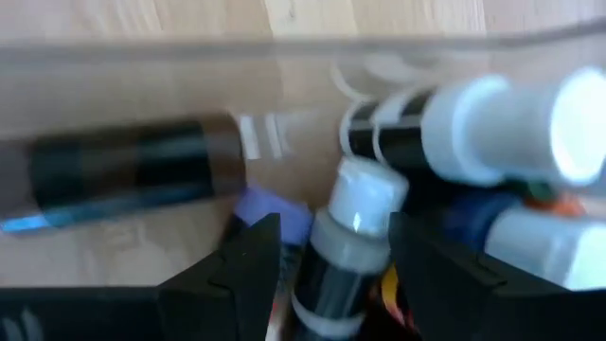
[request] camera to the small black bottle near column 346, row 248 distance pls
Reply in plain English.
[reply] That's 4.3 inches.
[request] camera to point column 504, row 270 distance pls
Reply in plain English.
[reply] That's 2.5 inches.
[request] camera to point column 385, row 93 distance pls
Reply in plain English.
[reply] That's 6.6 inches.
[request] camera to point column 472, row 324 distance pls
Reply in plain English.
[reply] That's 2.4 inches.
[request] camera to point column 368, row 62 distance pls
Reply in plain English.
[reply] That's 6.3 inches.
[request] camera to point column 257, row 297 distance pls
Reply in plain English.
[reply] That's 2.9 inches.
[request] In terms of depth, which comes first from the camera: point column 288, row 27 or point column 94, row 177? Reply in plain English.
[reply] Point column 94, row 177 is in front.
